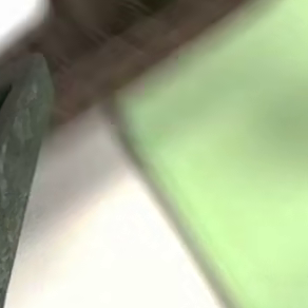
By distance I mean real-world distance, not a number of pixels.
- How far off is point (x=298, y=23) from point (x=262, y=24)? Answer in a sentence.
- I get 2 cm.
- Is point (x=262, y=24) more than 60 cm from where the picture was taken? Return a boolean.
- false
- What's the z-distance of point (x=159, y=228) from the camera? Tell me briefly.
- Approximately 32 cm.
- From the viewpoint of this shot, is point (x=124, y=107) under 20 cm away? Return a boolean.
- false
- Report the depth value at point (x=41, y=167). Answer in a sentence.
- I'd say 33 cm.
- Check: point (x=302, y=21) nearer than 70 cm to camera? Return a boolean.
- true
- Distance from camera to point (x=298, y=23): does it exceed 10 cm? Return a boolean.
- true
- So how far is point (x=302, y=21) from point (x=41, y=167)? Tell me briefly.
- Roughly 14 cm in a straight line.
